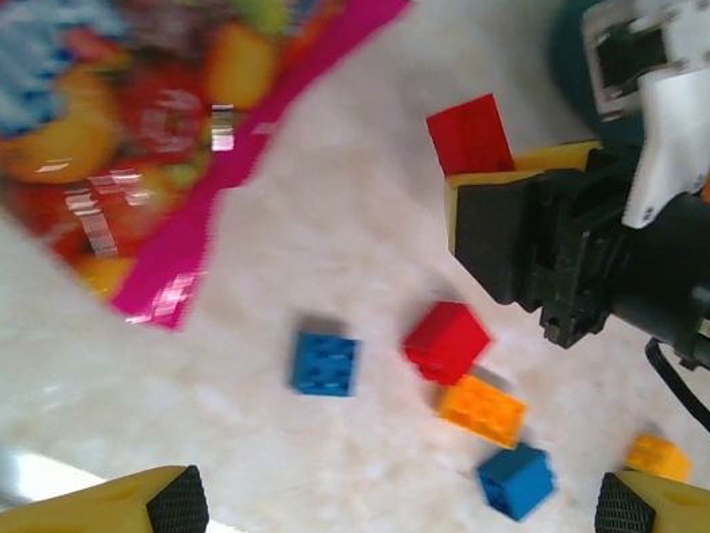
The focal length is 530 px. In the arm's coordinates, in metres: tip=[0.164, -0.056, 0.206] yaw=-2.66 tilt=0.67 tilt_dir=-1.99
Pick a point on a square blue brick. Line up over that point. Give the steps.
Square blue brick: pixel (516, 478)
Where the gripper would land: (191, 350)
Offset right in the image ≈ 0.190 m
Offset up in the image ≈ -0.092 m
Image right, in the arm's axes = (cos(yaw), sin(yaw)) = (cos(-2.66), sin(-2.66)) = (-0.886, -0.463)
Image up, in the arm's axes = (-sin(yaw), cos(yaw)) = (0.463, -0.886)
Move = offset right × image right + offset up × image up = 0.190 × (-0.886, -0.463) + (-0.092) × (0.463, -0.886) = (-0.211, -0.006) m
Goal = tip + move = (0.164, -0.056) + (-0.211, -0.006) = (-0.047, -0.062) m
Length of the move = √((-0.211)² + (-0.006)²) = 0.211 m
Lined up to begin with (within 0.02 m)? 0.211 ≥ 0.02, so no
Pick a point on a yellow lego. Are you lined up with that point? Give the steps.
Yellow lego: pixel (474, 405)
Where the gripper would land: (191, 350)
Offset right in the image ≈ 0.162 m
Offset up in the image ≈ -0.043 m
Image right, in the arm's axes = (cos(yaw), sin(yaw)) = (cos(-2.66), sin(-2.66)) = (-0.886, -0.463)
Image up, in the arm's axes = (-sin(yaw), cos(yaw)) = (0.463, -0.886)
Move = offset right × image right + offset up × image up = 0.162 × (-0.886, -0.463) + (-0.043) × (0.463, -0.886) = (-0.163, -0.037) m
Goal = tip + move = (0.164, -0.056) + (-0.163, -0.037) = (0.001, -0.093) m
Length of the move = √((-0.163)² + (-0.037)²) = 0.167 m
Lined up (within 0.02 m)? 0.167 ≥ 0.02, so no
